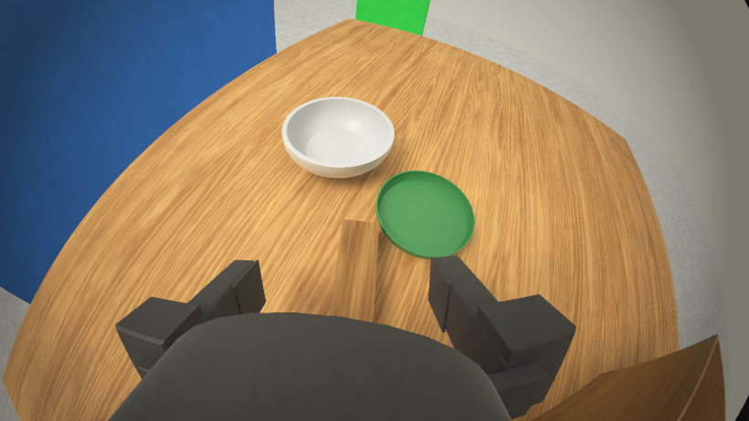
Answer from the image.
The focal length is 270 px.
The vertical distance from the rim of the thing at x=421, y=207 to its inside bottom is 1 centimeter.
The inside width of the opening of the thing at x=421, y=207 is 8 centimeters.
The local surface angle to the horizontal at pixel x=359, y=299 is 0 deg.
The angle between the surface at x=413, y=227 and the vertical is 90 deg.
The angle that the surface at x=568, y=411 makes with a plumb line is 0 deg.
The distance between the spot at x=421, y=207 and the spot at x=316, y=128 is 12 centimeters.
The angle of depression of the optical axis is 55 deg.
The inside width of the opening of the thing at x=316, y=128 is 9 centimeters.
